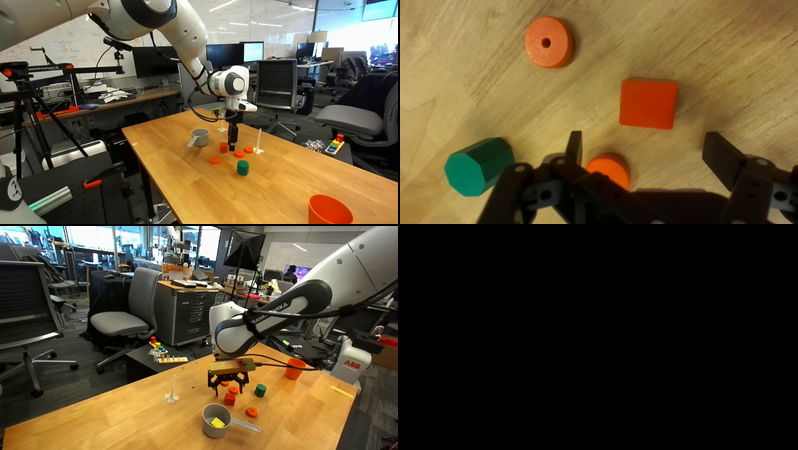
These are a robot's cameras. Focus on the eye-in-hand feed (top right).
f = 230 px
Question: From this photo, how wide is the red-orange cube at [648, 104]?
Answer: 3.2 centimetres

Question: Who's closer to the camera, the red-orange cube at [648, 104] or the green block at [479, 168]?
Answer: the red-orange cube

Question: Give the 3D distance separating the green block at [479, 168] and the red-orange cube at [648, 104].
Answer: 13.5 centimetres

